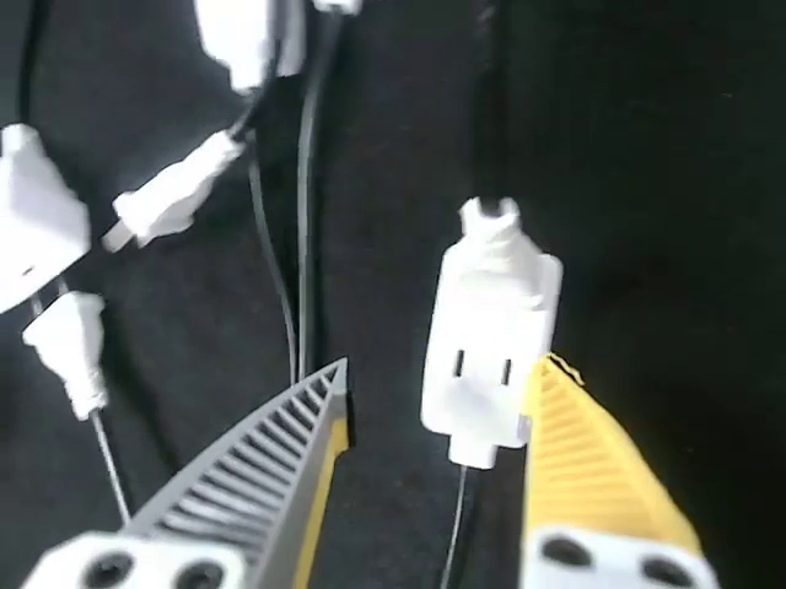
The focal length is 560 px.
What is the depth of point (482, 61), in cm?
16.6
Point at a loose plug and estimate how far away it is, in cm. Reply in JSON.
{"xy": [172, 198], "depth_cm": 17.4}
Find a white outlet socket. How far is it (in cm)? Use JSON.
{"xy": [488, 333], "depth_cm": 15.1}
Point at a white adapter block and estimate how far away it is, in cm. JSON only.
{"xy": [37, 239], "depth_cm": 18.3}
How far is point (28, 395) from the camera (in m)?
0.192
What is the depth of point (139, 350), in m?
0.184
